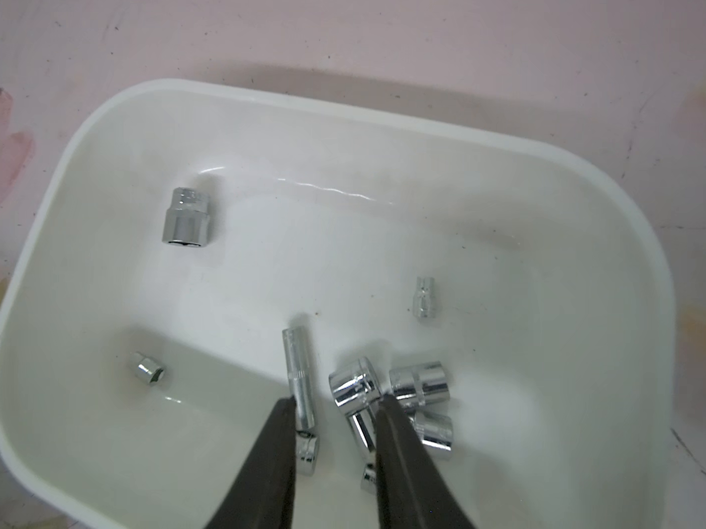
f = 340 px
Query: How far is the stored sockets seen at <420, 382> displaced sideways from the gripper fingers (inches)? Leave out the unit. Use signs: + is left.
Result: -1.6
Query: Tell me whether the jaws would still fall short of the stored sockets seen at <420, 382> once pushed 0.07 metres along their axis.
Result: No.
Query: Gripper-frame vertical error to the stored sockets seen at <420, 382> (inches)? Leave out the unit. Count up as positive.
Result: -1.8
